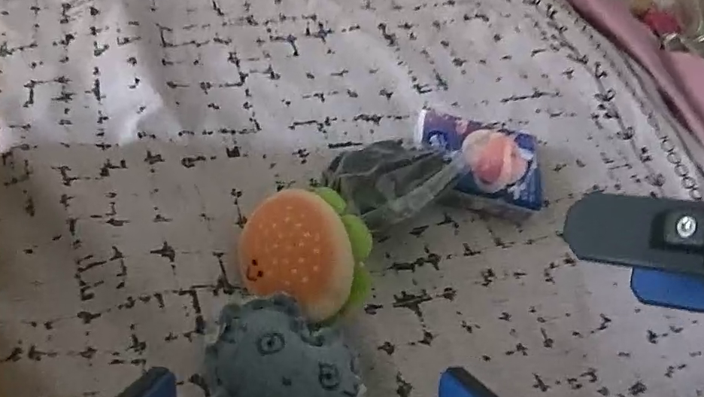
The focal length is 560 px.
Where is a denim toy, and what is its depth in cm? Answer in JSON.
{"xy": [280, 367], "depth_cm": 20.1}
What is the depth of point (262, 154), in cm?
29.5
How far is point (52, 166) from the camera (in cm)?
25.6
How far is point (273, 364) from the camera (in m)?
0.20
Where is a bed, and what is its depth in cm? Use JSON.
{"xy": [242, 44], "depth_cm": 34.3}
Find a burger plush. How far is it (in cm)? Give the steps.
Pixel: (298, 254)
Edges: (238, 255), (368, 255)
Apparent span = 368 - 238 = 130 px
True span ≈ 5.5 cm
Distance = focal length · true span / apparent span = 560 · 5.5 / 130 = 23.7 cm
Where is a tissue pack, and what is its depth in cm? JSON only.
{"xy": [490, 164], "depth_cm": 29.0}
